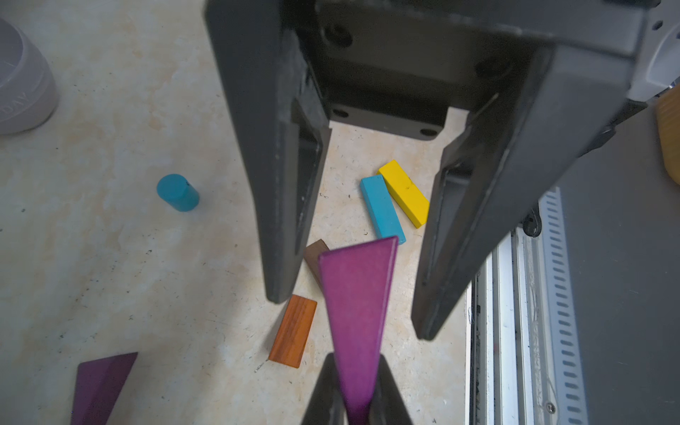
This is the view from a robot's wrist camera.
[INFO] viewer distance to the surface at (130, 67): 12 inches
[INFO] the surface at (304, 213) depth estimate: 4 inches
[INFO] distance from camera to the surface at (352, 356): 3 inches
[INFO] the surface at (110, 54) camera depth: 12 inches
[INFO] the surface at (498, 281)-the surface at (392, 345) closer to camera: the surface at (392, 345)
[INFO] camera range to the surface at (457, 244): 3 inches
